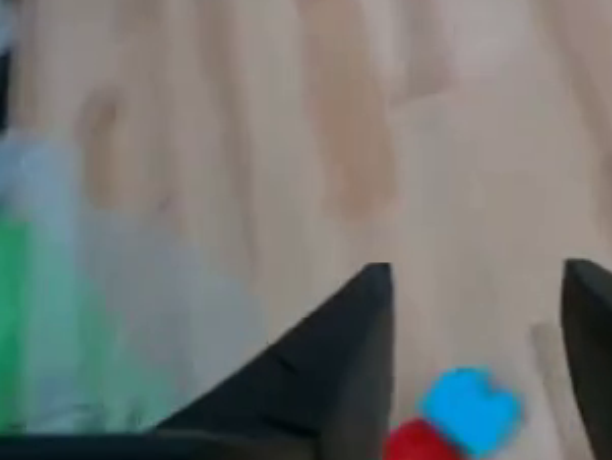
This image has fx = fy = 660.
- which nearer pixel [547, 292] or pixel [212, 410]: pixel [212, 410]
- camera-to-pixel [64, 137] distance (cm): 47.8
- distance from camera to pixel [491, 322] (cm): 29.3
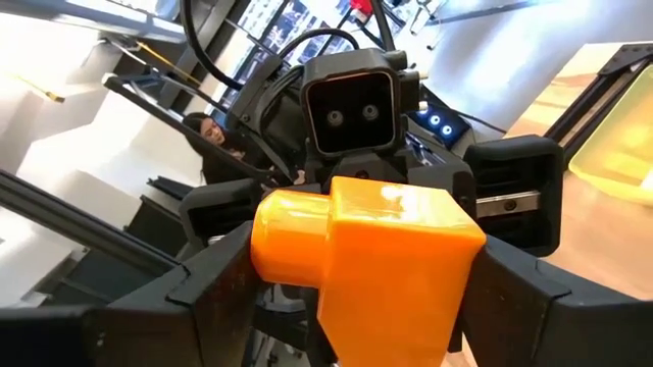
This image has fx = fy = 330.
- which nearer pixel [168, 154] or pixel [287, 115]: pixel [287, 115]
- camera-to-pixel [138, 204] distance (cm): 377.4
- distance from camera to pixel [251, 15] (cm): 407.9
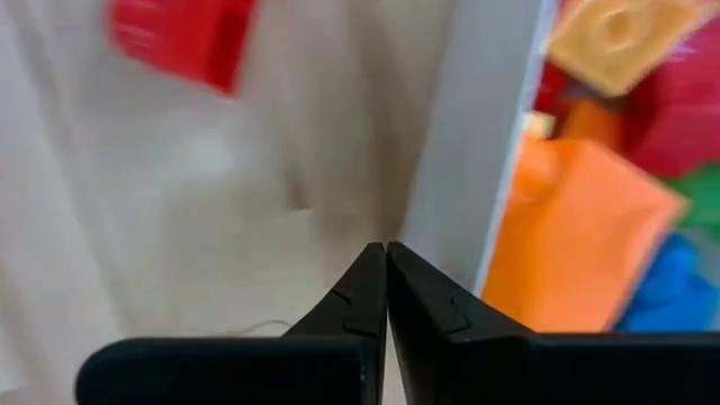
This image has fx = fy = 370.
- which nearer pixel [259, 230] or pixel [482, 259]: pixel [482, 259]
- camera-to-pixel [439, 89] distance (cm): 15.6
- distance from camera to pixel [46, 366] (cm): 14.9
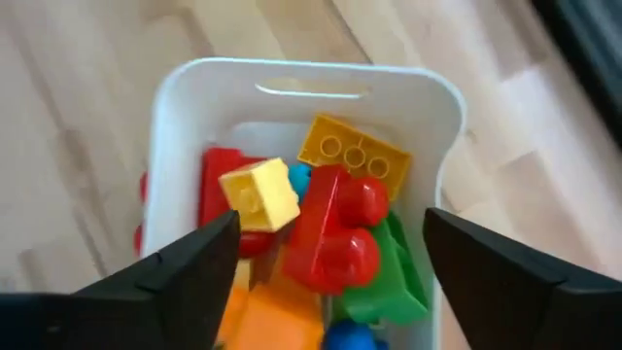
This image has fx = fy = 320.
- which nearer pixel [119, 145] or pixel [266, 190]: pixel [266, 190]
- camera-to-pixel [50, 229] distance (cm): 20.9
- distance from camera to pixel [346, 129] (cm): 18.7
